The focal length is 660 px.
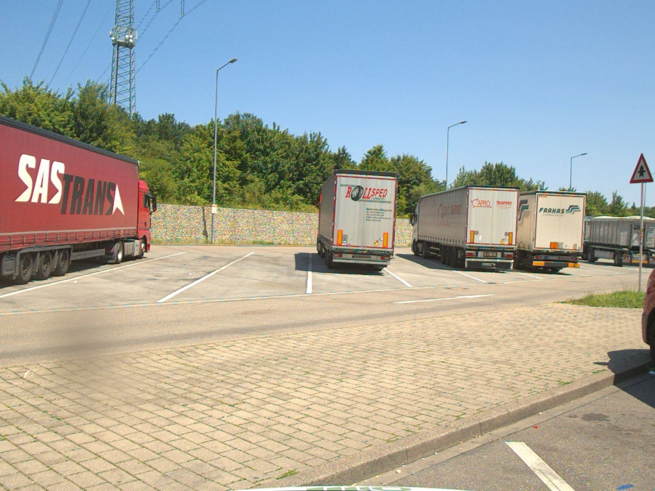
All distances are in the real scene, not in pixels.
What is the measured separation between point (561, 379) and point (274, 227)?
153 feet

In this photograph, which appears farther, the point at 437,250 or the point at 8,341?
the point at 437,250

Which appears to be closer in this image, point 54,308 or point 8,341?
point 8,341

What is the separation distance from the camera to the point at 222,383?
6.32 metres

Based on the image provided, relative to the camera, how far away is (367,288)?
21.1 metres

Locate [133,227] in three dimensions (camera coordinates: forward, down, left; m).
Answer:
(27.38, -0.72, 8.05)

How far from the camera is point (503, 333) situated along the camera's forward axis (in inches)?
404

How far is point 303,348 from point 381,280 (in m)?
16.0

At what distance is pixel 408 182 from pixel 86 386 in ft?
218

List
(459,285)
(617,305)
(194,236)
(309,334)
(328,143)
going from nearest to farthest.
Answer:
(309,334) → (617,305) → (459,285) → (194,236) → (328,143)

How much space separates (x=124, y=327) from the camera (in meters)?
10.9

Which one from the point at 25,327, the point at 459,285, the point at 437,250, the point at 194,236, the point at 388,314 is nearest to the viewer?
the point at 25,327

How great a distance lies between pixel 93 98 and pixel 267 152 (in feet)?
54.4

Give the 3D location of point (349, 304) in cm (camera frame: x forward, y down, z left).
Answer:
(1566, 132, -52)

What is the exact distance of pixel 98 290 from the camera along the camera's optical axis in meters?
17.2

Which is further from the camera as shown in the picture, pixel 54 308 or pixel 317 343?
pixel 54 308

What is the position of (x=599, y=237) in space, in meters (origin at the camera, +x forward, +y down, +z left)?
(49.98, -0.54, -20.56)

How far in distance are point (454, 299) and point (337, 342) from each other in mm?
8960

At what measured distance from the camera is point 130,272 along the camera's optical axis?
22.6 metres

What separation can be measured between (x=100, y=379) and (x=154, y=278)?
49.1 feet

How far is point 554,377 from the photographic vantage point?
7.22 m

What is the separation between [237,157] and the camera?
55.8 metres

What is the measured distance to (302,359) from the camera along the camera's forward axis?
759cm
